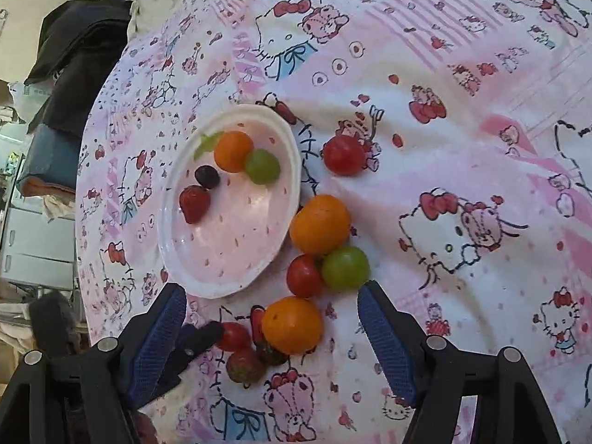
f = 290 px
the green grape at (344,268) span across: 3 cm.
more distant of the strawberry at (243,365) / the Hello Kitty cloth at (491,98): The strawberry.
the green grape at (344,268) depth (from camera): 18 cm.
